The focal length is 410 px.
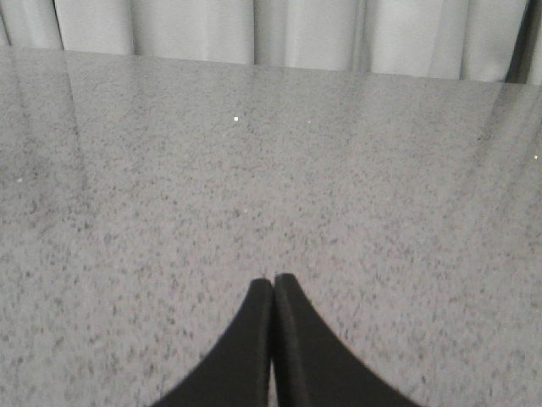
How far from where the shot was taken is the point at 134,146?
342mm

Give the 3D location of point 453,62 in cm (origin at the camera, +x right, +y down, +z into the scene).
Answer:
(25.0, -18.5, 58.4)

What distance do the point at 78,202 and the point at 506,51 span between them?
0.582m

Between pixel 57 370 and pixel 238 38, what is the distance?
491 mm

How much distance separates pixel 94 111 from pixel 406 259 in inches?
12.45

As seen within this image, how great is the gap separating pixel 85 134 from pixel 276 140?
0.163m

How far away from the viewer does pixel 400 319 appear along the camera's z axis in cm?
20.3

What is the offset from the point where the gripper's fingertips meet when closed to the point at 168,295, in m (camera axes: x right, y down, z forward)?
(-0.053, 0.018, 0.088)

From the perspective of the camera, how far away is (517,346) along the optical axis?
194 millimetres

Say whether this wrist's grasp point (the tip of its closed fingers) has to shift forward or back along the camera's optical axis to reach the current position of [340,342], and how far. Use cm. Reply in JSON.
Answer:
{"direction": "back", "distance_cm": 3.7}

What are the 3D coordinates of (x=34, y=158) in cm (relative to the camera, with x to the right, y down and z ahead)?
(-18.0, -2.7, 31.4)

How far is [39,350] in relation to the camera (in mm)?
175

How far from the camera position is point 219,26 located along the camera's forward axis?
56.0 centimetres

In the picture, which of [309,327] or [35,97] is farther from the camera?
[35,97]

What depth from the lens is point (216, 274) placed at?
221 millimetres

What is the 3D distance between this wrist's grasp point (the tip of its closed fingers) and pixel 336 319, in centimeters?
9.3

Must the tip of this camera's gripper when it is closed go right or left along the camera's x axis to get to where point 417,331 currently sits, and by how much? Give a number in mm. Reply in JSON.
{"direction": "right", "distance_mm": 67}

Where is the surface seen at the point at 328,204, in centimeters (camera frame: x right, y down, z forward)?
(3.7, 0.7, 28.6)

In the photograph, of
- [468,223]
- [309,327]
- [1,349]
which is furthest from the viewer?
[468,223]

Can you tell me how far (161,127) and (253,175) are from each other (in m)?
0.117

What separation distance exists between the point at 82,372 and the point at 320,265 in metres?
0.125

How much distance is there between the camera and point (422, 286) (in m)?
0.224

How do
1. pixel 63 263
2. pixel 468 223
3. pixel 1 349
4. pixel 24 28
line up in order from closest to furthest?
pixel 1 349 → pixel 63 263 → pixel 468 223 → pixel 24 28

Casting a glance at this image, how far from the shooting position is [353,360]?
0.074 meters

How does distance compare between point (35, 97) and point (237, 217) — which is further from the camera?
point (35, 97)

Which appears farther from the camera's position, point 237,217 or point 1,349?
point 237,217

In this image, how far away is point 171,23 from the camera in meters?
0.563
